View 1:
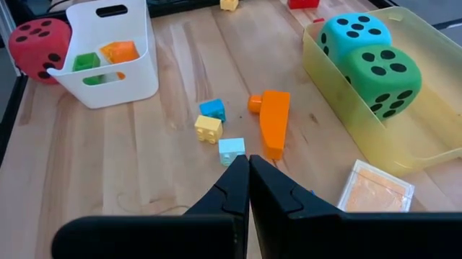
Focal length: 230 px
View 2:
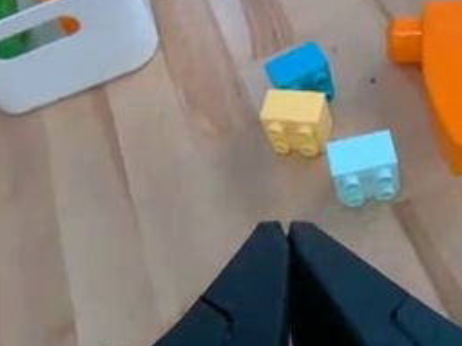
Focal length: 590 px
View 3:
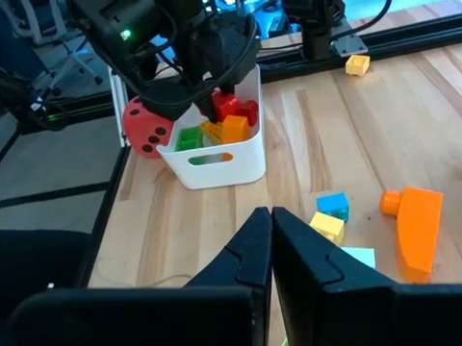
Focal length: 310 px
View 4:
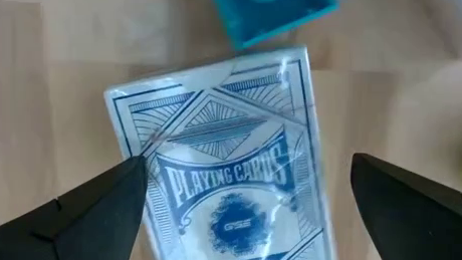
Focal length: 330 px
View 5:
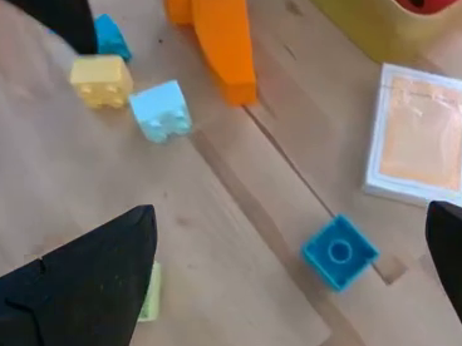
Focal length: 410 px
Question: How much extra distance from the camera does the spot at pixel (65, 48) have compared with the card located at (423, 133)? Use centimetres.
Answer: 5.7 centimeters.

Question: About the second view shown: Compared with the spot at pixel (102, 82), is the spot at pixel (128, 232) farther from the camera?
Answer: No.

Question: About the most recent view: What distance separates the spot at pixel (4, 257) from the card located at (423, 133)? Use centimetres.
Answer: 27.3 centimeters.

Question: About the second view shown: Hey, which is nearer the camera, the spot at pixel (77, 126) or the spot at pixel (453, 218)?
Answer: The spot at pixel (453, 218).

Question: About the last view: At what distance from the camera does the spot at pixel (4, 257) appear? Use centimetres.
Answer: 26.1 centimeters.

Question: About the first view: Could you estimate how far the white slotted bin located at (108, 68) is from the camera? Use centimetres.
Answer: 32.0 centimeters.

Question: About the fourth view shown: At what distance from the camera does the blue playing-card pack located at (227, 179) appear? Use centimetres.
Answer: 11.0 centimeters.

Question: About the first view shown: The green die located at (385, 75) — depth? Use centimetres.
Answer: 27.8 centimeters.

